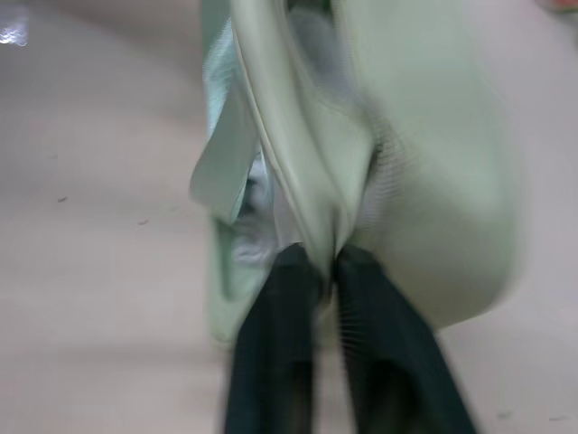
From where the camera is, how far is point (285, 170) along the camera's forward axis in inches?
3.48

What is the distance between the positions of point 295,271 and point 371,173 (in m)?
0.039

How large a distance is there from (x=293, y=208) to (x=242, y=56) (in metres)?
0.042

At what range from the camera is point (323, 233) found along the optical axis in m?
0.087

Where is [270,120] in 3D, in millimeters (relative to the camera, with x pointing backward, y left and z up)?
(-90, 4, 24)

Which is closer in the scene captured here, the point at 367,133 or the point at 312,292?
the point at 312,292

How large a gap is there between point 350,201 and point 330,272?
0.064 ft

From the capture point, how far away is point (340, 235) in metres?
0.090

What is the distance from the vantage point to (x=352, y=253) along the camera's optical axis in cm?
8.4

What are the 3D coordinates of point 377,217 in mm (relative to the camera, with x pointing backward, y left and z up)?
(-101, -27, 0)

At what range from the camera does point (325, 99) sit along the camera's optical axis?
101 mm

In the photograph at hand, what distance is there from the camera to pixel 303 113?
0.093m

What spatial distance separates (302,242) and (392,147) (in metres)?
0.038

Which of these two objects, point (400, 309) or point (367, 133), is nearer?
point (400, 309)

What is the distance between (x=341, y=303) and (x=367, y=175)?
38mm

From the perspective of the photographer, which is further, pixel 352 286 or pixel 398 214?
pixel 398 214

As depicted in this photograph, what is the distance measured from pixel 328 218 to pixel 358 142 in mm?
25

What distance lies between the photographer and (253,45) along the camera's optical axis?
9.1 cm

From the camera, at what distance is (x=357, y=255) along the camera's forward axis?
0.271 feet

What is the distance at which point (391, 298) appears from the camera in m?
0.072

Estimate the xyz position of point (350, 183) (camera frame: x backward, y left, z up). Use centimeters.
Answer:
(-9.4, -1.7, 0.9)
